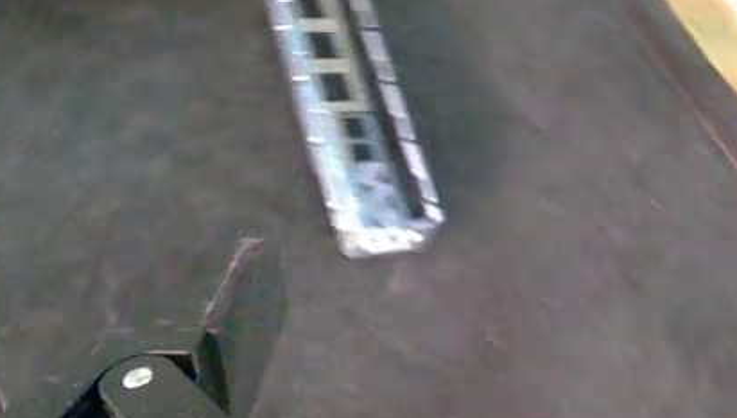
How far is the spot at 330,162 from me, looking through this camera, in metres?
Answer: 0.273 metres
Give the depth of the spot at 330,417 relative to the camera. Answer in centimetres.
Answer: 23.3 centimetres
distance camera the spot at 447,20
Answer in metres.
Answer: 0.319 metres
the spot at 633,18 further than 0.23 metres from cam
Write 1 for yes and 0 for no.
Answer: 1
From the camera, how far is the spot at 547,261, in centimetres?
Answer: 27.6 centimetres
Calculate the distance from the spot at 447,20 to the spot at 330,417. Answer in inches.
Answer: 6.6 inches
